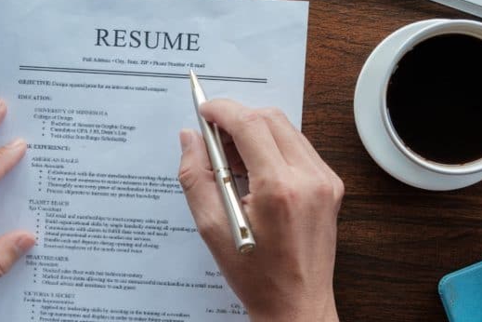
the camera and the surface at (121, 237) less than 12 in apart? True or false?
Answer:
false
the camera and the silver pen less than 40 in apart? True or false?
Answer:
true
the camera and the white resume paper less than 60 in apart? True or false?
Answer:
true
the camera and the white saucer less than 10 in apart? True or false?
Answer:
false
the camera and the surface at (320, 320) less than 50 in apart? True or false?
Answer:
true
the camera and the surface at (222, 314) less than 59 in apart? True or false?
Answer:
true
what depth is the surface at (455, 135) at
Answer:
around 22.0 in
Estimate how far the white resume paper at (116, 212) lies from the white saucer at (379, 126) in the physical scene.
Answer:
around 7.5 in
